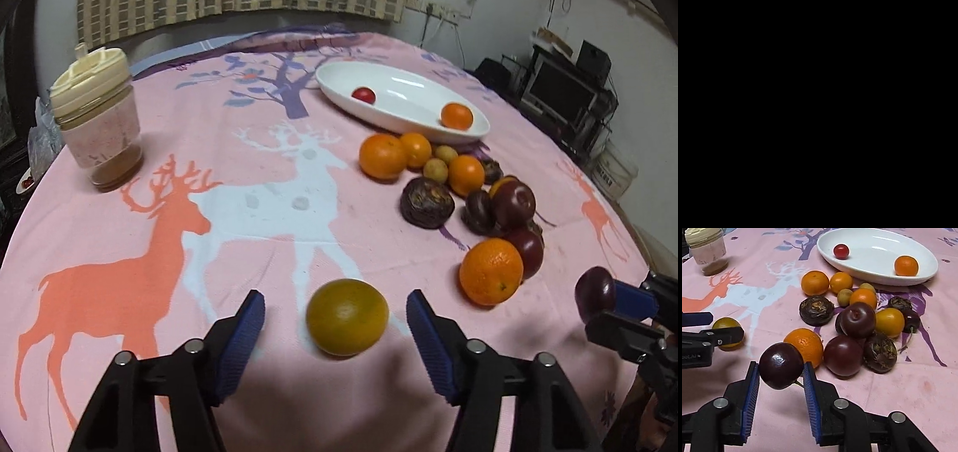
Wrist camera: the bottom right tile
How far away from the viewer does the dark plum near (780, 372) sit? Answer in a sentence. The dark plum near (780, 372) appears at a camera distance of 4.6 in.
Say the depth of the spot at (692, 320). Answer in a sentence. From the lens, the spot at (692, 320) is about 8.2 in away.
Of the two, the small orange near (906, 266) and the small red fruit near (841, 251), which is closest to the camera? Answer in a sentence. Between the small orange near (906, 266) and the small red fruit near (841, 251), the one closer to the camera is the small orange.
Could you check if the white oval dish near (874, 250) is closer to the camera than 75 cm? Yes
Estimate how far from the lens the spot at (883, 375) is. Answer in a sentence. The z-distance from the camera to the spot at (883, 375) is 7.8 in.
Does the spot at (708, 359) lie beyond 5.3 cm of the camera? Yes
